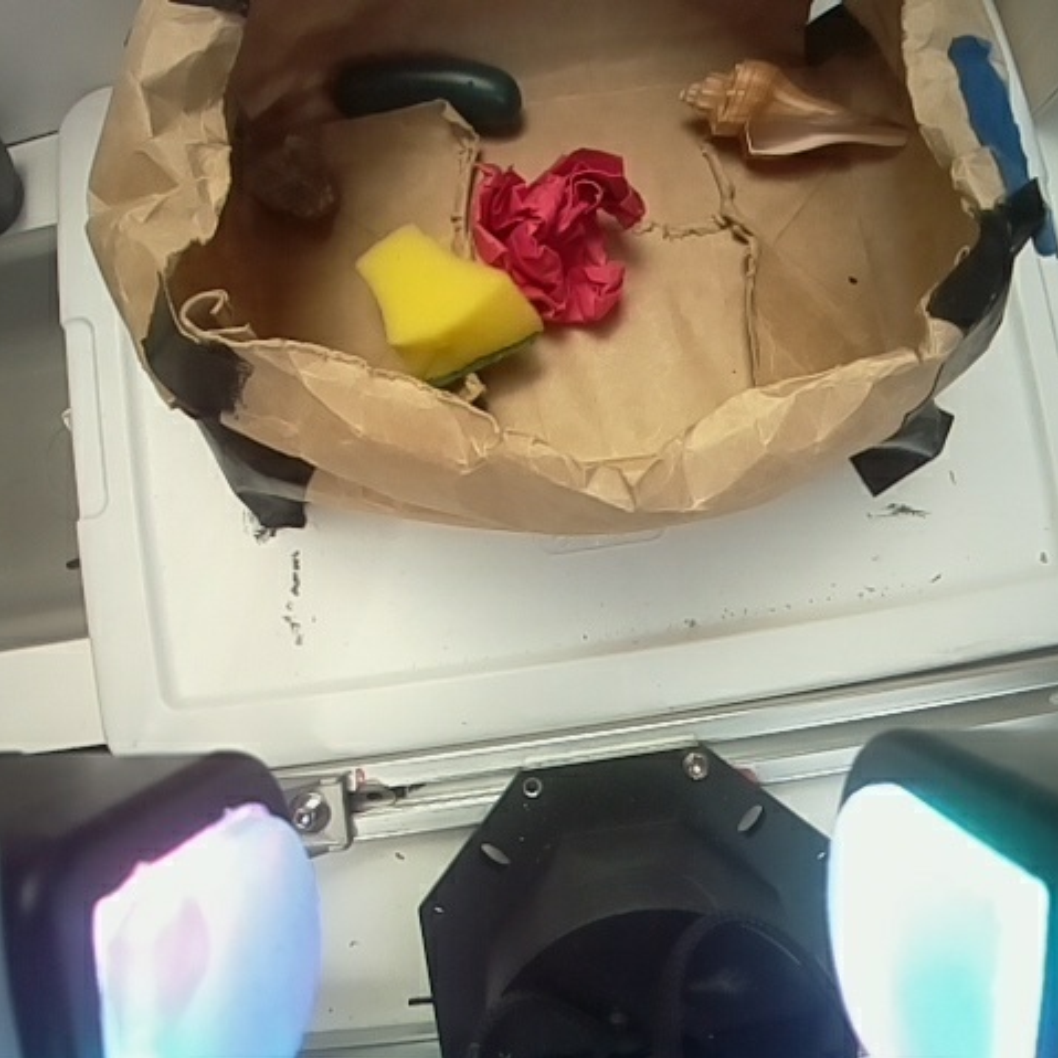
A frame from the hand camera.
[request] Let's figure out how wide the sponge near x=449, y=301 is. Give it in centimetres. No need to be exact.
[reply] 4 cm, roughly.
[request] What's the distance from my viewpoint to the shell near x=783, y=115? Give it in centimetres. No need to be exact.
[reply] Roughly 27 cm from the viewpoint.
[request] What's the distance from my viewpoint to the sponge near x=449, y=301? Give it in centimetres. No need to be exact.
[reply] 24 cm or so.
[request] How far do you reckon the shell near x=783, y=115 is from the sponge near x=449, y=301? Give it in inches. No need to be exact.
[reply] Looks like 6 in.
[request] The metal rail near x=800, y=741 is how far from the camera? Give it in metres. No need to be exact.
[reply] I'd say 0.28 m.
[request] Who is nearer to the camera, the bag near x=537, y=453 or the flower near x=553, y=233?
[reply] Should be the bag.
